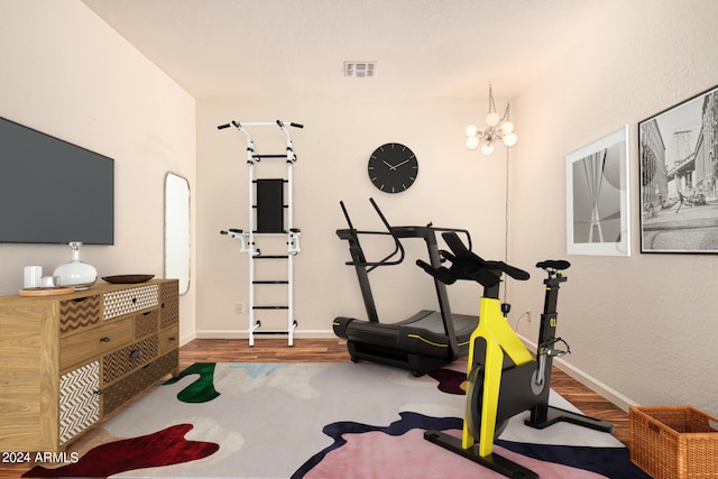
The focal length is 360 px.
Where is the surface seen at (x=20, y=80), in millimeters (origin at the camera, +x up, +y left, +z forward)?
(889, 1887, 2023)

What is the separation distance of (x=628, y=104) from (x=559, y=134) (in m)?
0.88

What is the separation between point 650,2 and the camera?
2.17m

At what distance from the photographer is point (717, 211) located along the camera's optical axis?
5.70 ft

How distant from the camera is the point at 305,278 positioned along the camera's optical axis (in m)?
4.13

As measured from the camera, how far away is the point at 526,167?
381 cm

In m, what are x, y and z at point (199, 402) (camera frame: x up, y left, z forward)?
(-1.08, 1.06, 2.41)

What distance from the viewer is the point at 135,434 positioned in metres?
1.99

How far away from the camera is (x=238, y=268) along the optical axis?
4.12 m

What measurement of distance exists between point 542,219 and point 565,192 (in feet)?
1.41

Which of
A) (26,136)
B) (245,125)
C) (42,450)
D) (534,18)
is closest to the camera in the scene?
(42,450)

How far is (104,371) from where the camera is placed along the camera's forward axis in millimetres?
2037

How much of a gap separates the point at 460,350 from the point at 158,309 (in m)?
2.34

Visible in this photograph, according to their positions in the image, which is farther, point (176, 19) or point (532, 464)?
point (176, 19)

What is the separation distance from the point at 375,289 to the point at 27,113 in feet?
10.5

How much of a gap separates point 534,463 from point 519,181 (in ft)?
9.77

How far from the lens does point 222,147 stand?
4.15 metres

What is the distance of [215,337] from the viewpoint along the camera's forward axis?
4.12 metres

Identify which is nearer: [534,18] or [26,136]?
[26,136]

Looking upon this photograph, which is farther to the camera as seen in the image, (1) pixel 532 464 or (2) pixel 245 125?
(2) pixel 245 125

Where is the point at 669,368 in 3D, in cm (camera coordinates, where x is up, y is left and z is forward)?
(-71, -170, 199)

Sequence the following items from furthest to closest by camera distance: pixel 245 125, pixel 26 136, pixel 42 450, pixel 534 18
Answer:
pixel 245 125
pixel 534 18
pixel 26 136
pixel 42 450

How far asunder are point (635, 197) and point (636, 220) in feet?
0.47
